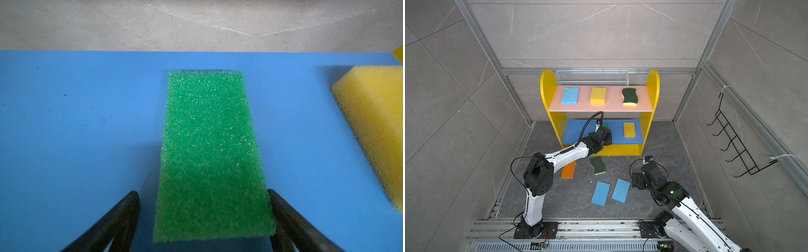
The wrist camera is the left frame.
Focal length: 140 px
Question: check: width of the bright green sponge at (209, 152) < 0.1 m? Return JSON.
Answer: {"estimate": true}

Question: Depth estimate for the bright green sponge at (209, 152), please. I need it in meters. Return JSON.
Answer: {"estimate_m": 0.093}

Question: What size is the bright green sponge at (209, 152) along its longest edge? I need it in meters. Return JSON.
Answer: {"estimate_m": 0.114}

